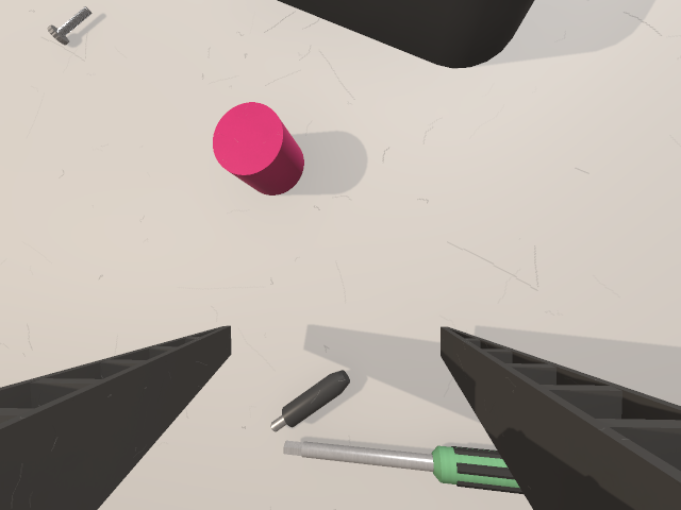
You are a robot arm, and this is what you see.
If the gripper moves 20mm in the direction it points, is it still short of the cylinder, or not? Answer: nope
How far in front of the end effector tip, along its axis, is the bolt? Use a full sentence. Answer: The forward offset of the bolt from the gripper's fingertips along the tool axis is 72mm.
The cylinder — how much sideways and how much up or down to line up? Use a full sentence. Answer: Lining the jaws up with the cylinder requires a translation of 38mm to the left and 94mm up.
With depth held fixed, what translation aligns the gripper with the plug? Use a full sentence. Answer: The planar move that aligns the end effector with the plug is 12mm to the left and 35mm down.
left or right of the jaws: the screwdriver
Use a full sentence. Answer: Relative to the end effector, the screwdriver falls on the right.
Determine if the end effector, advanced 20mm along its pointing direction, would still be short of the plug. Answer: nope
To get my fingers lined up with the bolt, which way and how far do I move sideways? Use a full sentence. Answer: Taken left-right from the claw, the bolt is located 199mm to the left.
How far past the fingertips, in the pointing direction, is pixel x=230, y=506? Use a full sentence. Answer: Only counting the approach direction, pixel x=230, y=506 is forward of the fingertip plane by 18mm.
